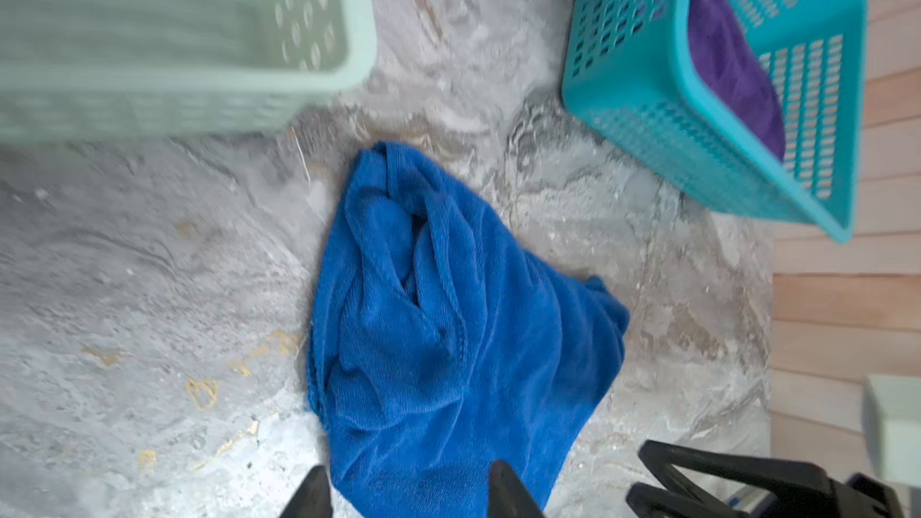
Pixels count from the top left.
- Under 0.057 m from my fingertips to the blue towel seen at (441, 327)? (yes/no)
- no
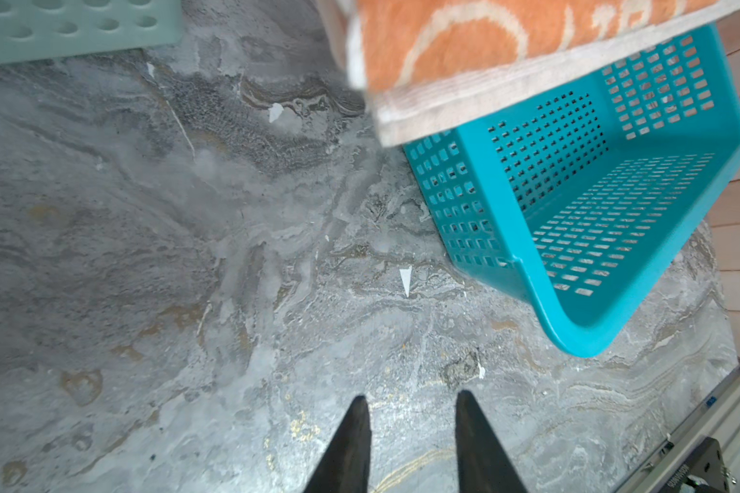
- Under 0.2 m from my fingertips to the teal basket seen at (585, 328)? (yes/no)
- yes
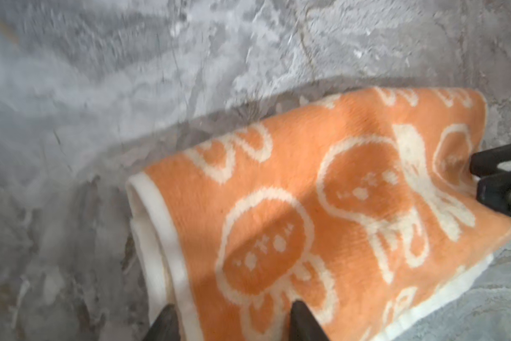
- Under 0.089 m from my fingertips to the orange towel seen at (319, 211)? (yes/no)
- yes
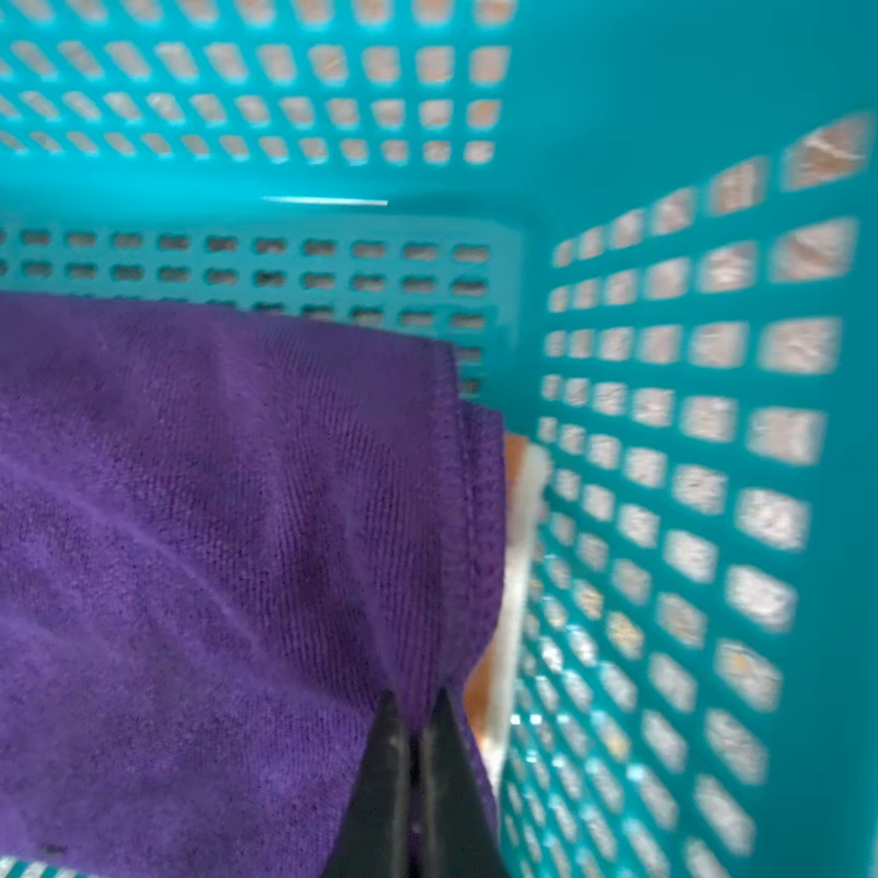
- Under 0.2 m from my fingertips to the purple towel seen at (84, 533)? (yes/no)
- yes
